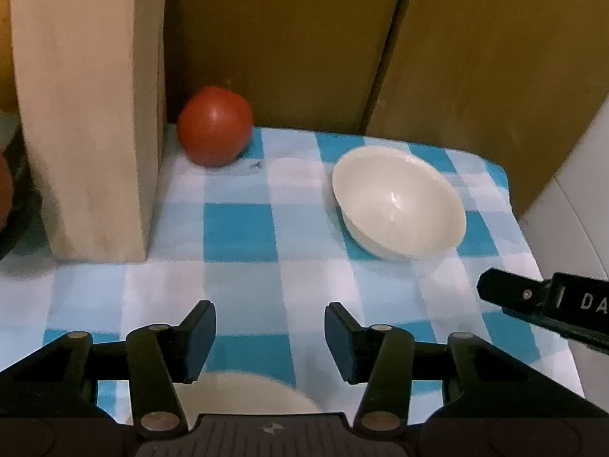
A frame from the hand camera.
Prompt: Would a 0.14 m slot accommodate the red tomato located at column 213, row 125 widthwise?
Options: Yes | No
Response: Yes

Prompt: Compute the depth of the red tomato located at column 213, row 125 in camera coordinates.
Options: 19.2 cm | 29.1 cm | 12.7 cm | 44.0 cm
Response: 29.1 cm

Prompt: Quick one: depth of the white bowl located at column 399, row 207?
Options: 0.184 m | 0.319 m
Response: 0.319 m

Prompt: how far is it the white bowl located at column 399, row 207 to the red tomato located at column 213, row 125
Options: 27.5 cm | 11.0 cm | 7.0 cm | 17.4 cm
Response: 17.4 cm

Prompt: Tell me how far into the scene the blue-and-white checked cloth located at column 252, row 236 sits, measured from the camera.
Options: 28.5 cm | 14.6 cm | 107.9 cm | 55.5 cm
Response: 28.5 cm

